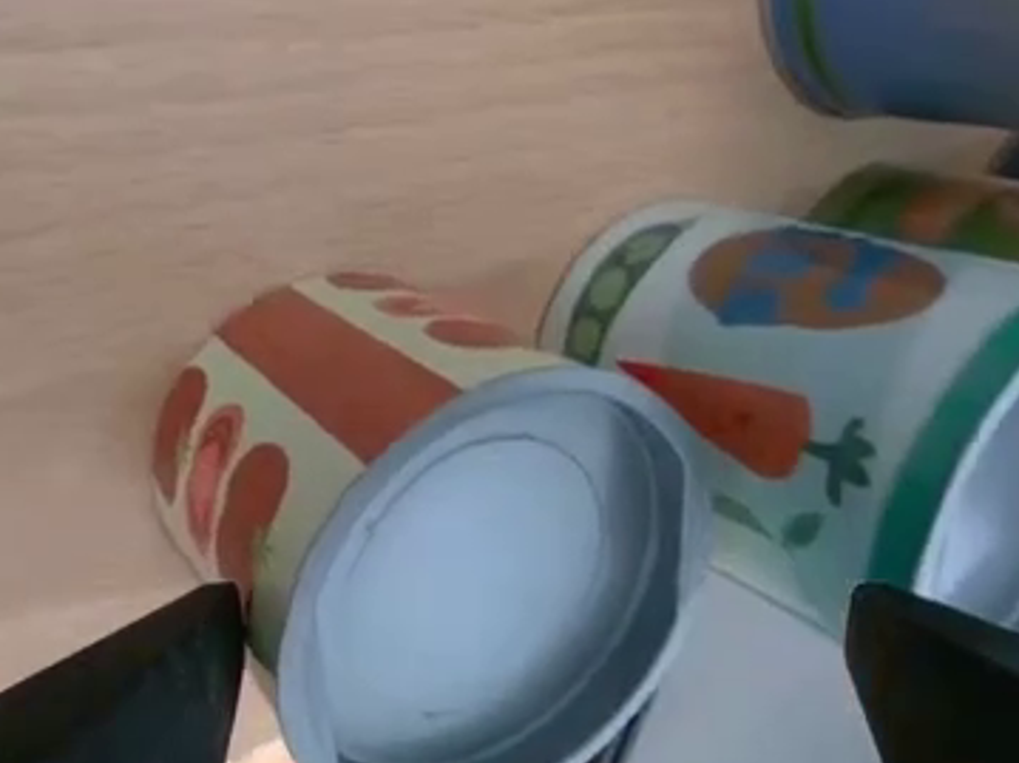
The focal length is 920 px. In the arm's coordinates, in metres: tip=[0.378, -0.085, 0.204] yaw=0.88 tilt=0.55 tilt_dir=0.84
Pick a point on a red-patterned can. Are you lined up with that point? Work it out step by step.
Red-patterned can: pixel (427, 551)
Where the gripper would land: (487, 561)
Offset right in the picture: about -0.009 m
Offset up in the picture: about 0.004 m
Picture right, in the arm's axes = (cos(yaw), sin(yaw)) = (cos(0.88), sin(0.88)) = (0.637, 0.771)
Picture up, in the arm's axes = (-sin(yaw), cos(yaw)) = (-0.771, 0.637)
Move = offset right * picture right + offset up * picture up = -0.009 * (0.637, 0.771) + 0.004 * (-0.771, 0.637) = (-0.009, -0.004) m
Target = tip + move = (0.378, -0.085) + (-0.009, -0.004) = (0.369, -0.089) m
Length of the move = sqrt((-0.009)^2 + (-0.004)^2) = 0.010 m
Lined up (within 0.02 m)? 0.010 < 0.02, so yes
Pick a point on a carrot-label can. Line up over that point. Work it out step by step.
Carrot-label can: pixel (821, 455)
Where the gripper would land: (487, 561)
Offset right in the picture: about 0.043 m
Offset up in the picture: about 0.012 m
Picture right, in the arm's axes = (cos(yaw), sin(yaw)) = (cos(0.88), sin(0.88)) = (0.637, 0.771)
Picture up, in the arm's axes = (-sin(yaw), cos(yaw)) = (-0.771, 0.637)
Move = offset right * picture right + offset up * picture up = 0.043 * (0.637, 0.771) + 0.012 * (-0.771, 0.637) = (0.018, 0.041) m
Target = tip + move = (0.378, -0.085) + (0.018, 0.041) = (0.396, -0.044) m
Length of the move = sqrt(0.018^2 + 0.041^2) = 0.045 m
Lined up already (within 0.02 m)? 0.045 >= 0.02, so no
